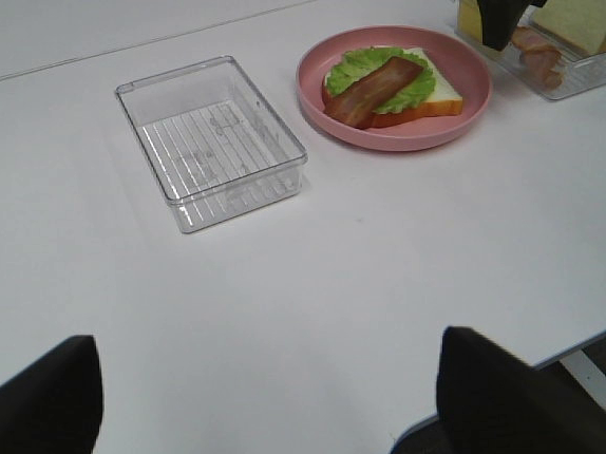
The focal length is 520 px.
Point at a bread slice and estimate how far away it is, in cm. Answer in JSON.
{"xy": [444, 100], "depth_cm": 54.6}
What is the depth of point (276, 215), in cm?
48.0
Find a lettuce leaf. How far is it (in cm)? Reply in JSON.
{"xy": [358, 62], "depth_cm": 58.9}
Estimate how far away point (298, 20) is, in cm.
71.8
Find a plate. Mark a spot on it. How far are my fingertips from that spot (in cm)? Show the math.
Where the fingertips would meet: at (265, 367), depth ~ 12.1 cm
Plate: at (461, 65), depth ~ 59.2 cm
Forward = object depth - fingertip depth = 59.2 - 12.1 = 47.1 cm
Right of the fingertips ~ 22.1 cm
Down from the fingertips ~ -21.7 cm
Total distance = sqrt(forward**2 + right**2 + down**2) = sqrt(47.1**2 + 22.1**2 + (-21.7)**2) = 56.4 cm
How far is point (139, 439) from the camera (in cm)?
35.0
